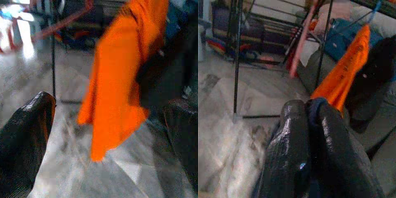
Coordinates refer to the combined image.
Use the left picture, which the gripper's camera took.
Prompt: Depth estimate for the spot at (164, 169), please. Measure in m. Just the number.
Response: 0.827

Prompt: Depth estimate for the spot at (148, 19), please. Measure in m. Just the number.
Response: 0.374

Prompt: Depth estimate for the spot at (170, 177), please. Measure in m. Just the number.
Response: 0.805

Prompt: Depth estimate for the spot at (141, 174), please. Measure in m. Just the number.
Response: 0.802

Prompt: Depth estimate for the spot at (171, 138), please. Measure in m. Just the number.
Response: 0.096

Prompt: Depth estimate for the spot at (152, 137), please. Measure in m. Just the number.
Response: 0.945

